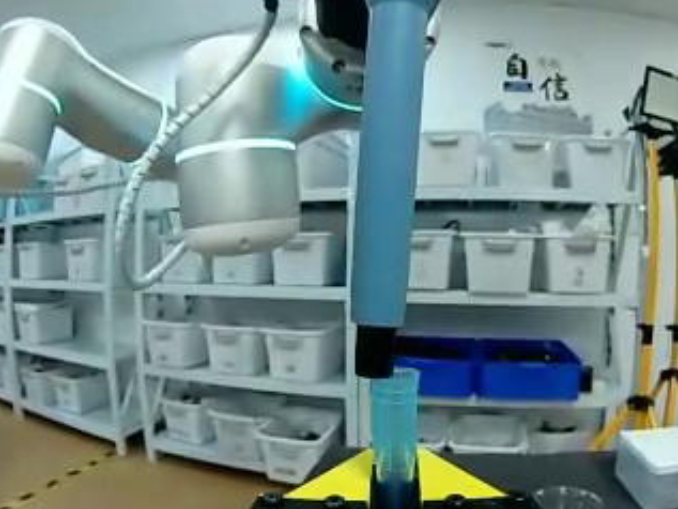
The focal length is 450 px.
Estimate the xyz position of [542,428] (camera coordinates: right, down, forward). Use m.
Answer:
(0.978, 0.848, 1.923)

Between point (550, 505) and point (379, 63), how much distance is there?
40.1 cm

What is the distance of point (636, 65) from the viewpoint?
2006mm

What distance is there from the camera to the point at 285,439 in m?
1.767

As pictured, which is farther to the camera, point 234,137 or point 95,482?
point 95,482

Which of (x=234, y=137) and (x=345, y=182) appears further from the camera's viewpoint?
(x=345, y=182)

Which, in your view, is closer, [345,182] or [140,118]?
[140,118]

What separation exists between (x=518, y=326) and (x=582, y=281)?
0.651 metres

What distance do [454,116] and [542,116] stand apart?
1.553ft

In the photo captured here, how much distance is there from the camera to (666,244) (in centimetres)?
190.3

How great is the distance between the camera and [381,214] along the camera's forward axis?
0.259 feet

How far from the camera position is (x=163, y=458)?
2.177 meters

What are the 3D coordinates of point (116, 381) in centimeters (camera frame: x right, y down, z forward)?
(-125.3, 66.8, 221.9)

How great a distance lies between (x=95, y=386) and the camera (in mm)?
2550

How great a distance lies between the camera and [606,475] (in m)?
0.489

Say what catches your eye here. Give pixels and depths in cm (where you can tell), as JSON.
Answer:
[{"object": "pipette", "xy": [392, 112], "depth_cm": 7.8}, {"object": "tube", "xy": [396, 424]}]

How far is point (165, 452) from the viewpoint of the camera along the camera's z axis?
88.94 inches

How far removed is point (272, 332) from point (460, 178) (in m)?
1.032
